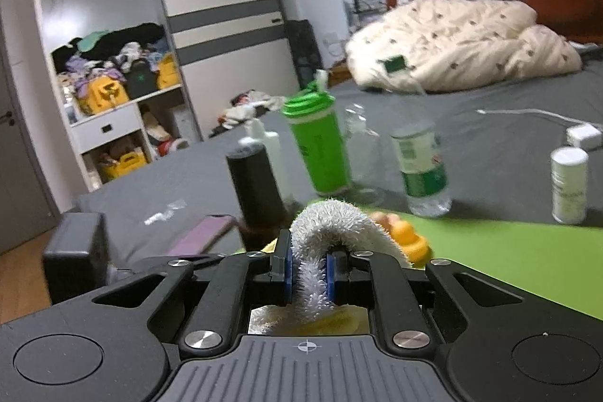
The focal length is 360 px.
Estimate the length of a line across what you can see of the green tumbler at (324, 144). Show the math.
True size ≈ 19.1 cm
Opposite edges: (302, 91), (344, 190)
Size in pixels = √((344 - 302)² + (190 - 91)²) = 108 px
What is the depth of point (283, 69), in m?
2.98
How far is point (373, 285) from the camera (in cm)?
8.1
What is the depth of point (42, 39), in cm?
171.1
